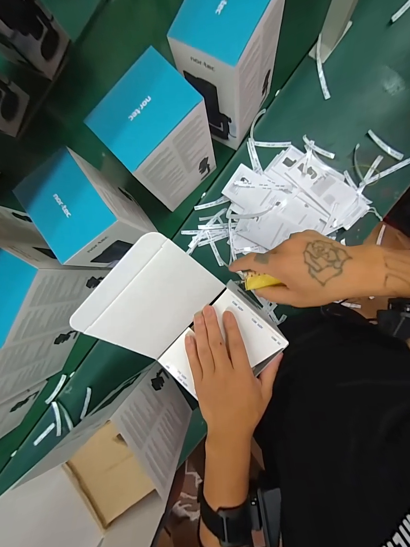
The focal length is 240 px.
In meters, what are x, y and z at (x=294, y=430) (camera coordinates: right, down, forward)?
(0.096, 0.167, 0.254)

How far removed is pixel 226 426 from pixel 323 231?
0.422m

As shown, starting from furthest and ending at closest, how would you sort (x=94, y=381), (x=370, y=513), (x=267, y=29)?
(x=94, y=381)
(x=267, y=29)
(x=370, y=513)

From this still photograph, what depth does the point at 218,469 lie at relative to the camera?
11.13 inches

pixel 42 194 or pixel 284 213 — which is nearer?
pixel 42 194

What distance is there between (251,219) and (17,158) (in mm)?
655

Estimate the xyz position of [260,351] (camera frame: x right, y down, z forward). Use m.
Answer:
(0.075, 0.104, 0.319)

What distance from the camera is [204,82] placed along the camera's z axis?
398mm

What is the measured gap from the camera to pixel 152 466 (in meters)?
0.359

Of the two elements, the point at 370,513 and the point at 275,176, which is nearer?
the point at 370,513

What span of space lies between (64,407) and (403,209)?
106.8cm

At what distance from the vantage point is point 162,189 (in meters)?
0.451

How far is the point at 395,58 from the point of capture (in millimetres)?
514

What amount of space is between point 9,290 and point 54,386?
1.255 ft

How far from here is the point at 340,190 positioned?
1.688 feet

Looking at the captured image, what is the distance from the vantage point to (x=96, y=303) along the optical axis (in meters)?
0.258

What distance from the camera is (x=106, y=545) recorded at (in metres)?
0.342

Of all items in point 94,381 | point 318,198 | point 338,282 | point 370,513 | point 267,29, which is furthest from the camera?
point 94,381

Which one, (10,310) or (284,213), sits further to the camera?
(284,213)

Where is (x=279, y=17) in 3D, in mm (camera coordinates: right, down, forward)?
(117, -399, 371)

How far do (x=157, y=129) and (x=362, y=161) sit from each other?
44.6 centimetres

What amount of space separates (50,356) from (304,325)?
1.831 ft

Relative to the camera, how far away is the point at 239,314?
12.80 inches
